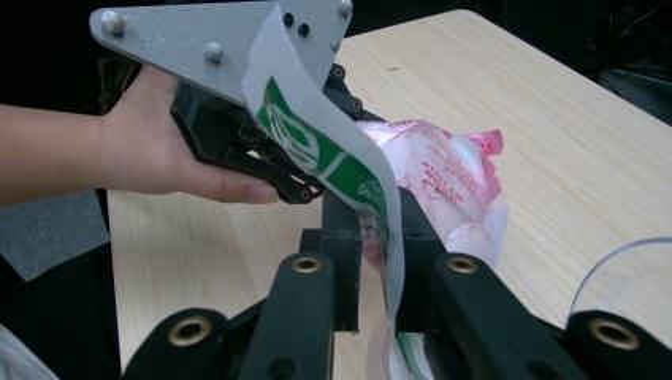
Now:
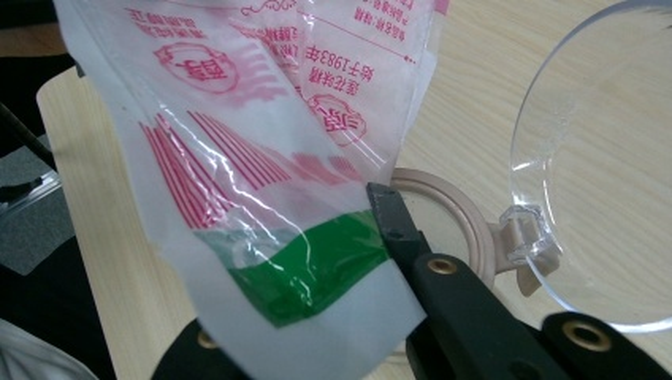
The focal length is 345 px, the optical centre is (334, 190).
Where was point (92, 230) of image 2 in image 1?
[129, 258]
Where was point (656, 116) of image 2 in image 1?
[666, 275]
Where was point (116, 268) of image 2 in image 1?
[146, 303]
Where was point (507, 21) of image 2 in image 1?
[541, 155]
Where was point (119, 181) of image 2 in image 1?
[165, 215]
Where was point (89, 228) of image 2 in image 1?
[127, 256]
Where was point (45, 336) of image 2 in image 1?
[40, 353]
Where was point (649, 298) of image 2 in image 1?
out of view
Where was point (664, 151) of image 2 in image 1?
out of view
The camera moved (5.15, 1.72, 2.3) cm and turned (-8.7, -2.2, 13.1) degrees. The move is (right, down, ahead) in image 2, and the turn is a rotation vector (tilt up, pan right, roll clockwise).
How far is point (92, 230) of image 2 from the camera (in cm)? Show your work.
In image 1: (129, 258)
Lens distortion: small
With the camera's turn undone = (129, 258) rotated by (8.7, 2.2, -13.1) degrees = (165, 245)
Shift in x = 165 − 92 = 73 px
Pixels from centre = 165 − 334 = -169 px
Depth = (focal length × move right − pixels from centre × move ahead) ÷ shift = (345 × 5.15 − (-169) × 2.3) ÷ 73 = (1776.75 − (-388.7)) ÷ 73 = 2165.45 ÷ 73 = 29.7 cm
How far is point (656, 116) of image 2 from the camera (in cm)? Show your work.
In image 1: (666, 275)
Lens distortion: small
With the camera's turn undone = (666, 275) rotated by (8.7, 2.2, -13.1) degrees = (694, 143)
Shift in x = 694 − 656 = 38 px
Pixels from centre = 694 − 334 = 360 px
Depth = (focal length × move right − pixels from centre × move ahead) ÷ shift = (345 × 5.15 − 360 × 2.3) ÷ 38 = (1776.75 − 828) ÷ 38 = 948.75 ÷ 38 = 25.0 cm
